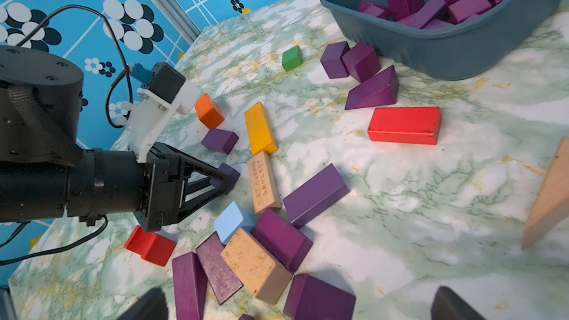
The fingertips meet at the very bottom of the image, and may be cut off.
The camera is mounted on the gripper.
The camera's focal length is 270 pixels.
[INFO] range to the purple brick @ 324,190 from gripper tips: 15.9 cm
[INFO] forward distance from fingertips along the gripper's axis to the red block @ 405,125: 16.5 cm
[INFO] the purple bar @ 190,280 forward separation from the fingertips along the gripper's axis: 11.8 cm
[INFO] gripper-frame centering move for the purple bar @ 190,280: left: 9.8 cm; down: 13.6 cm
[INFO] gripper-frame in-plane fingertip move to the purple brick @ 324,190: right: 2.8 cm; down: 5.7 cm
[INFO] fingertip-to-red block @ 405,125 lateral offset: right: 9.9 cm
